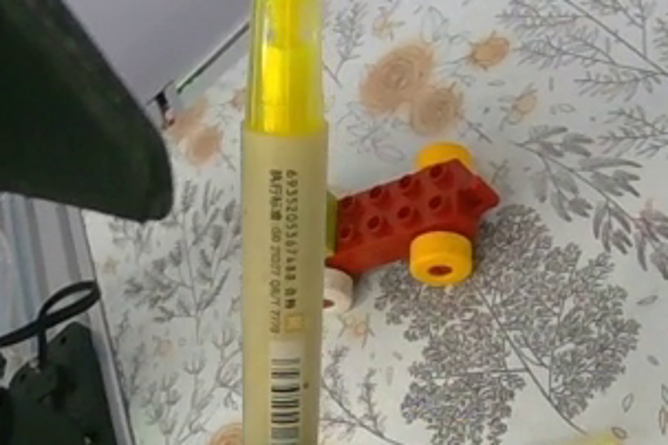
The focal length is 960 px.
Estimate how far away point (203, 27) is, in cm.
70.6
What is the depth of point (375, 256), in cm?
44.3
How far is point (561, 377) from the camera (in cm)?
38.0
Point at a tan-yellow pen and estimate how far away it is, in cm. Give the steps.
Pixel: (281, 239)
Edges: (244, 258), (325, 257)
Size in pixels = √((325 − 244)² + (258 − 257)²) = 81 px
Actual size ≈ 1.1 cm
Depth = focal length × actual size / size in pixels = 960 × 1.1 / 81 = 13.0 cm
